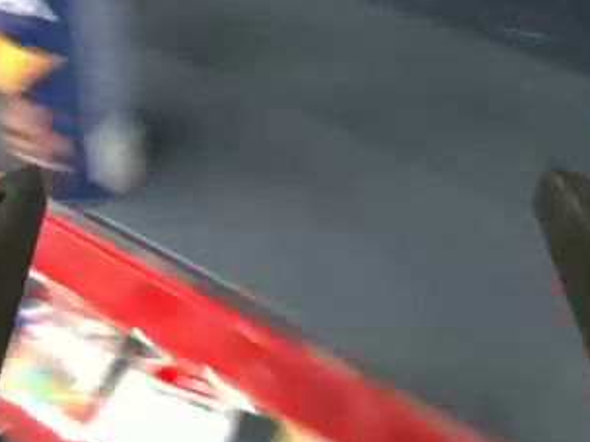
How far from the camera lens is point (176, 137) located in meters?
0.363

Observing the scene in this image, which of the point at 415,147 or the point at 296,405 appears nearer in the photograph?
the point at 296,405

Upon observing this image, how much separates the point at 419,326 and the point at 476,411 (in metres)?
0.044

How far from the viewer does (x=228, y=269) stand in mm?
308

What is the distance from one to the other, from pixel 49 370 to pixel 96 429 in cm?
8.0

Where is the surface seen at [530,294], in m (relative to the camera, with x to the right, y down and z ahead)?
(0.116, 0.037, 0.333)

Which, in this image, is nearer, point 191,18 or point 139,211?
point 139,211

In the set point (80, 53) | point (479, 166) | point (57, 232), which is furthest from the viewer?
point (479, 166)

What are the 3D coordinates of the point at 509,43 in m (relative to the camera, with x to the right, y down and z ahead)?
(0.153, -0.128, 0.477)

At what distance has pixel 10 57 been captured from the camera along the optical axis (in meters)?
0.254

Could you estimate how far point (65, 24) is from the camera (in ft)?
0.811

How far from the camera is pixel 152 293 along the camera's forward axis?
29.8 centimetres

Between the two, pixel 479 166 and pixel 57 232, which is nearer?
pixel 57 232

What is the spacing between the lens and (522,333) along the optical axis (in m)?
0.316

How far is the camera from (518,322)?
1.051 ft

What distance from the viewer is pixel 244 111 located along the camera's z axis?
0.387 metres

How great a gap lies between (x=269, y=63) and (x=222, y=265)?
171mm

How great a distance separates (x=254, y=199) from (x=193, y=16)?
0.178 meters

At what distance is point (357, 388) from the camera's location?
0.919 ft

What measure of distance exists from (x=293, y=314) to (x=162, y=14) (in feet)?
0.840

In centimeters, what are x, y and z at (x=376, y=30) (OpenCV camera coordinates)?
(5.8, -13.8, 46.9)

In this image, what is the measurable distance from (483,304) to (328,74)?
7.25 inches

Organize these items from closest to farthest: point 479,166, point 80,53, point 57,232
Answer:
1. point 80,53
2. point 57,232
3. point 479,166
